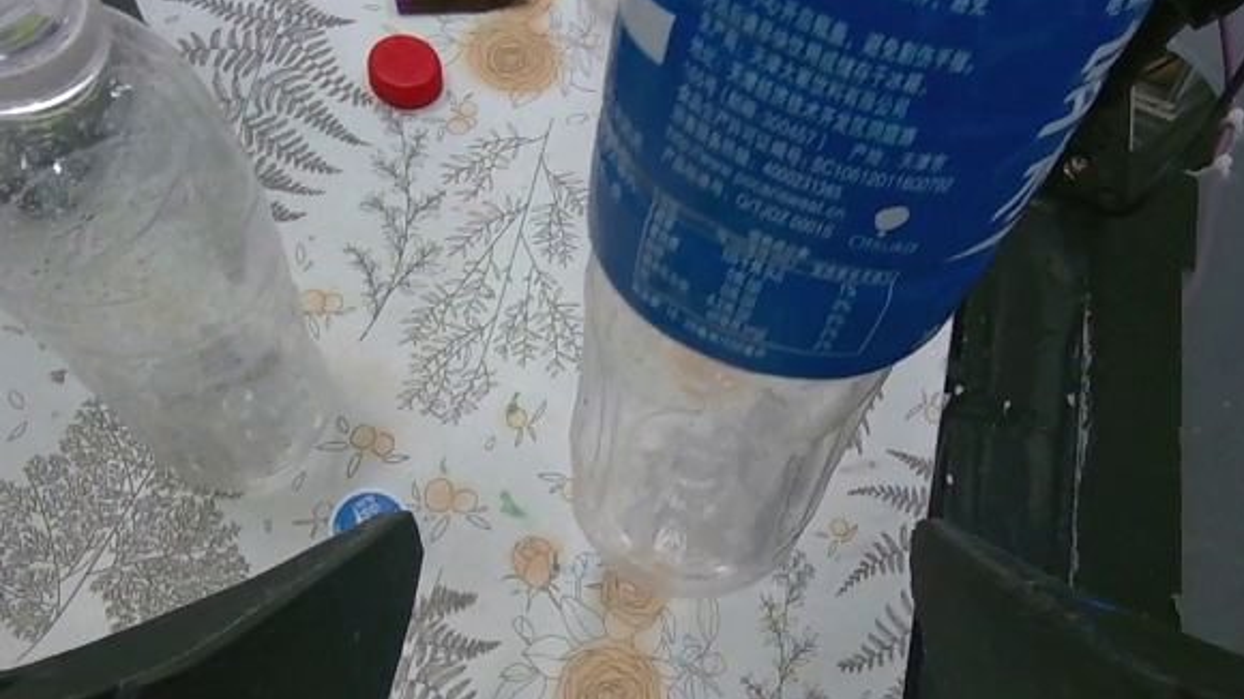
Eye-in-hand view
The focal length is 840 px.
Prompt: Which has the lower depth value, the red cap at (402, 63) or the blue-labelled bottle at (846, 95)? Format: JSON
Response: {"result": "blue-labelled bottle"}

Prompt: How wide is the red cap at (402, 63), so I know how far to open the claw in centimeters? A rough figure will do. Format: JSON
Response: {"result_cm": 3}

